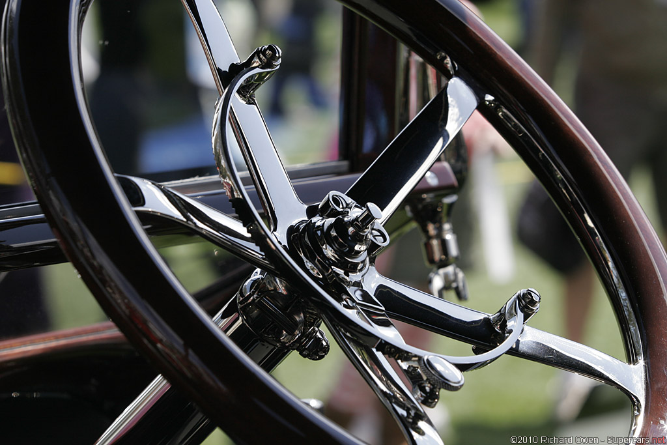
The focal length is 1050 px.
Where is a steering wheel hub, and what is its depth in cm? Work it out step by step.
Pixel: (339, 238)
Edges: (302, 258), (382, 215)
Size in pixels = √((382 − 302)² + (258 − 215)²) = 91 px
True size ≈ 4.7 cm
Distance from the camera = focal length × true size / size in pixels = 1050 × 4.7 / 91 = 54.2 cm
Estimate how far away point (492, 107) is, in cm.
67.7
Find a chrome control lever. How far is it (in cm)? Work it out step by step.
Pixel: (439, 244)
Edges: (427, 196), (458, 299)
Size in pixels = √((458 − 427)² + (299 − 196)²) = 108 px
True size ≈ 8.4 cm
Distance from the camera = focal length × true size / size in pixels = 1050 × 8.4 / 108 = 81.7 cm
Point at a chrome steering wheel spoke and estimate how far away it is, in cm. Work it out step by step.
Pixel: (483, 336)
Edges: (367, 284), (643, 384)
Size in pixels = √((643 − 367)² + (384 − 284)²) = 294 px
True size ≈ 16.1 cm
Distance from the camera = focal length × true size / size in pixels = 1050 × 16.1 / 294 = 57.5 cm
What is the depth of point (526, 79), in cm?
66.9
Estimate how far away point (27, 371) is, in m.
0.706
